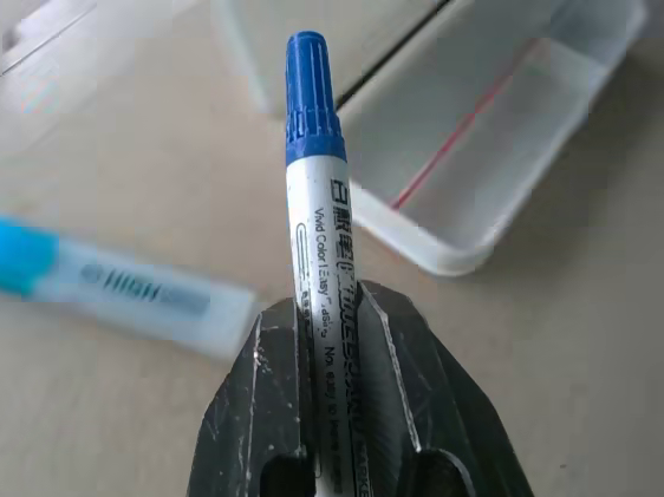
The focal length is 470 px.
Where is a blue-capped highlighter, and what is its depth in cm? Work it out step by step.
Position in the image: (161, 301)
Edges: (84, 312), (102, 251)
Span in pixels = sqrt((102 - 84)^2 + (312 - 251)^2) = 64 px
Physical span ≈ 2.1 cm
Depth = focal length * physical span / span in pixels = 470 * 2.1 / 64 = 15.4 cm
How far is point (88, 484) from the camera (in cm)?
13.0
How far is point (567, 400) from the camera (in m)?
0.154
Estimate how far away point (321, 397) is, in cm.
8.5
